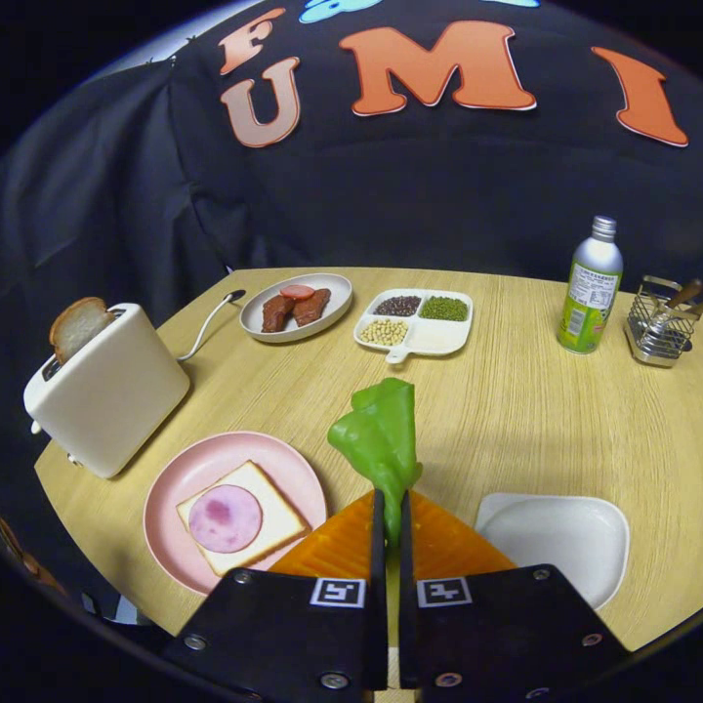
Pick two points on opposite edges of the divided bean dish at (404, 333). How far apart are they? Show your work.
Physical size: about 16.6 cm
Edges: (354, 326), (470, 326)
Apparent size = 470 - 354 = 116 px
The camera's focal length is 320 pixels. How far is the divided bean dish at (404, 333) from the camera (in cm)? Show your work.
Distance = focal length * physical size / apparent size = 320 * 16.6 / 116 = 45.8 cm
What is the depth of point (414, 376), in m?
0.387
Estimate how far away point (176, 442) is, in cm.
33.6
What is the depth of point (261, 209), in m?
0.831
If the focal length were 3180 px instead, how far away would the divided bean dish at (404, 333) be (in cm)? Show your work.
Distance = focal length * physical size / apparent size = 3180 * 16.6 / 116 = 455.1 cm
